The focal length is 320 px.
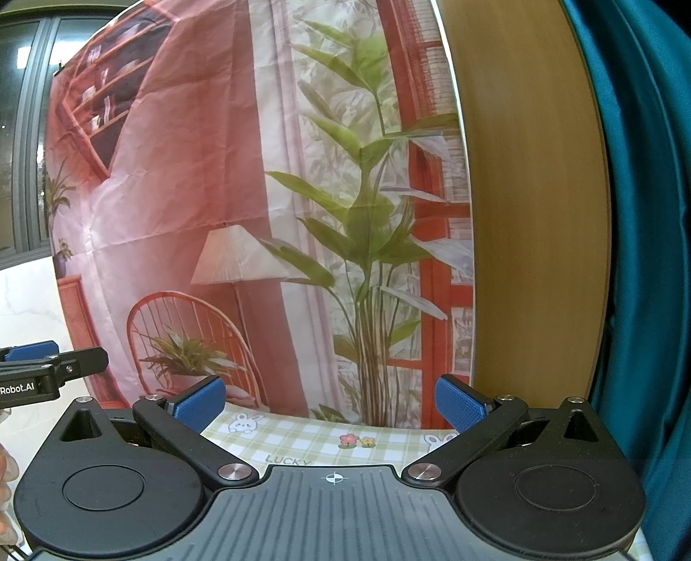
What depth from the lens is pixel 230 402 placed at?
0.88m

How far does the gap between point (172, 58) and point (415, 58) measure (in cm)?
58.7

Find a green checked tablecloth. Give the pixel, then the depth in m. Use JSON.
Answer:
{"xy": [302, 436], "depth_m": 0.696}

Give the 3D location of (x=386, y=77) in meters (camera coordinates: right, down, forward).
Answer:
(0.111, -0.426, 0.509)

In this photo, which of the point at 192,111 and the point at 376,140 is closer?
the point at 376,140

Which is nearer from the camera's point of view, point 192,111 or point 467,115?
point 467,115

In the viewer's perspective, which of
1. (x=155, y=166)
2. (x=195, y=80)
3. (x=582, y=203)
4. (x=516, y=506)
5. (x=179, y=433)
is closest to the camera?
(x=516, y=506)

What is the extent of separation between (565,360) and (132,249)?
1102 mm

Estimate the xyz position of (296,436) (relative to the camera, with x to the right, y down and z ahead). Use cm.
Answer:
(-7.5, 31.3, 69.7)

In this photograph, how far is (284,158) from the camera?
1.981 feet

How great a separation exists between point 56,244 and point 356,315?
104.2 centimetres

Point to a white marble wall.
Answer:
(26, 302)

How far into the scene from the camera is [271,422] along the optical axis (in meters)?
0.76

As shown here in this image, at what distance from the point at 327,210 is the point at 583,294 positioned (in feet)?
1.87

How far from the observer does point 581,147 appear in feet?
1.49

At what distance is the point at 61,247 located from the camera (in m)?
0.82

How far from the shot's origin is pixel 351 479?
0.06 m

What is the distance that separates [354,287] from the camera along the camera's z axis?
65.7cm

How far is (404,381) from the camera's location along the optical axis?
69.6cm
